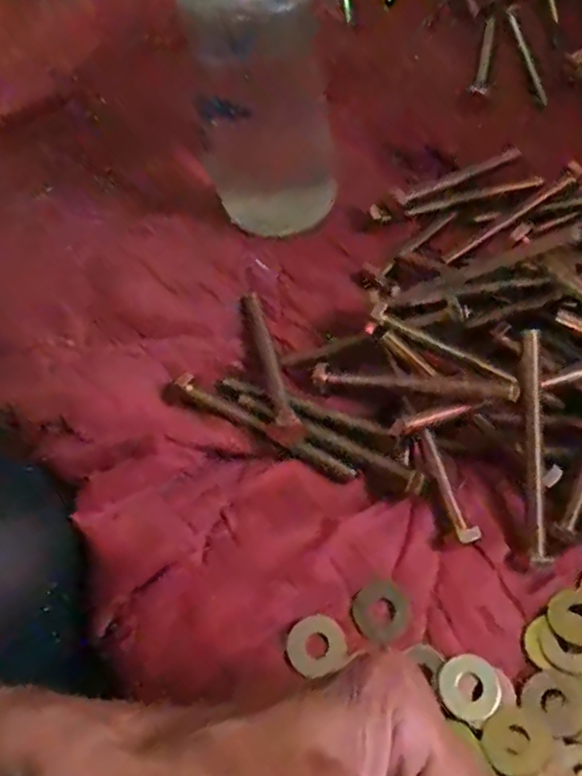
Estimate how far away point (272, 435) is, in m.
0.293
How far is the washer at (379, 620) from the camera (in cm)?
26.8
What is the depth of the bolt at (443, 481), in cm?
28.4
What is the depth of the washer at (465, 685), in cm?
25.5
